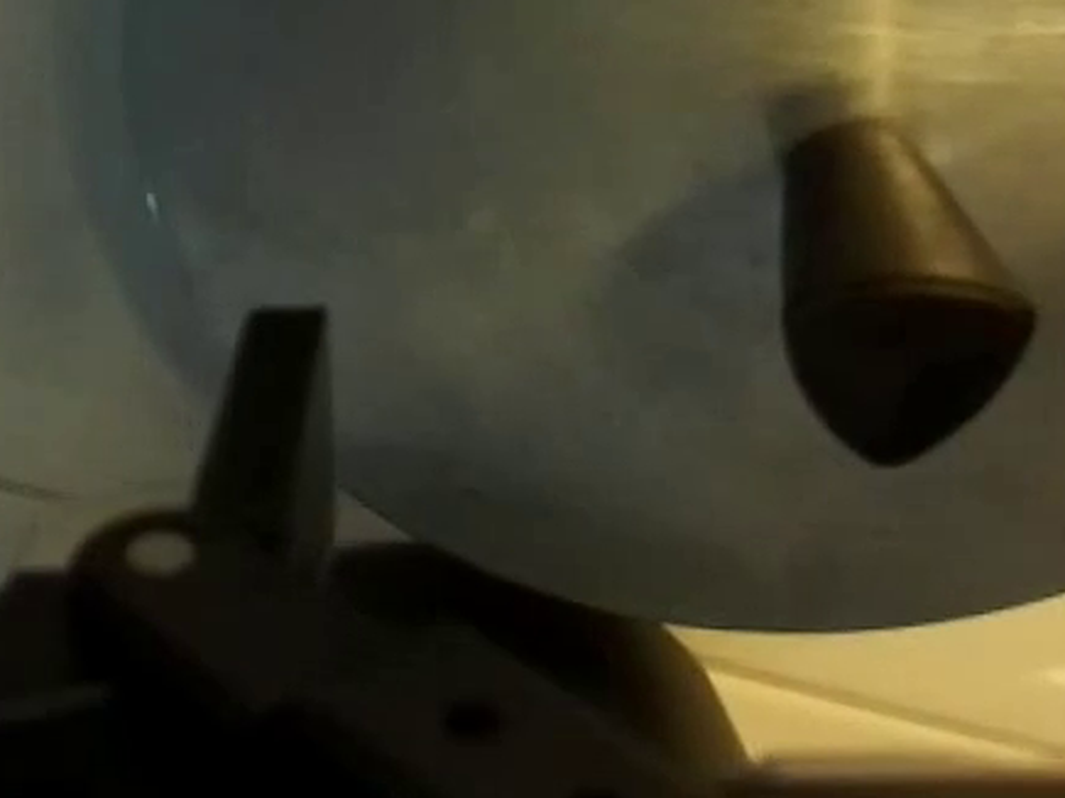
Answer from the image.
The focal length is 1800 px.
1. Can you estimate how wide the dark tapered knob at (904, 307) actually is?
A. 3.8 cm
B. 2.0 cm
B
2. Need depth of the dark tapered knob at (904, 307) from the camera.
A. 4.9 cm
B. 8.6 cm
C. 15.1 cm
C
